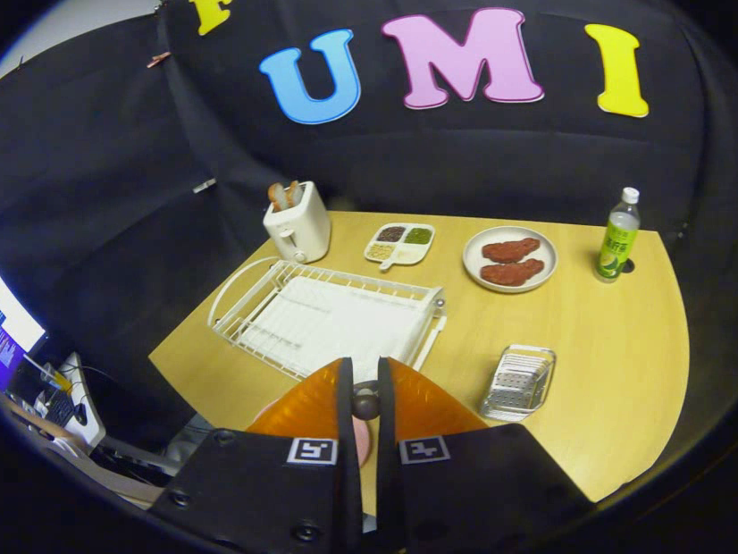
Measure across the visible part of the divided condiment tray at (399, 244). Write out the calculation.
Actual span ≈ 15.8 cm
Opposite edges: (367, 246), (430, 246)
Span in the image = 430 - 367 = 63 px
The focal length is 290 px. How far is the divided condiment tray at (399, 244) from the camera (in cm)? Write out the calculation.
Depth = focal length × actual span / span in the image = 290 × 15.8 / 63 = 72.7 cm
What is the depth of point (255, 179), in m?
1.054
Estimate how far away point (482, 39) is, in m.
0.486
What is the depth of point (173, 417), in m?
0.837
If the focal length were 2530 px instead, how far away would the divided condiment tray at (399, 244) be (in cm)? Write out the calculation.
Depth = focal length × actual span / span in the image = 2530 × 15.8 / 63 = 634.5 cm
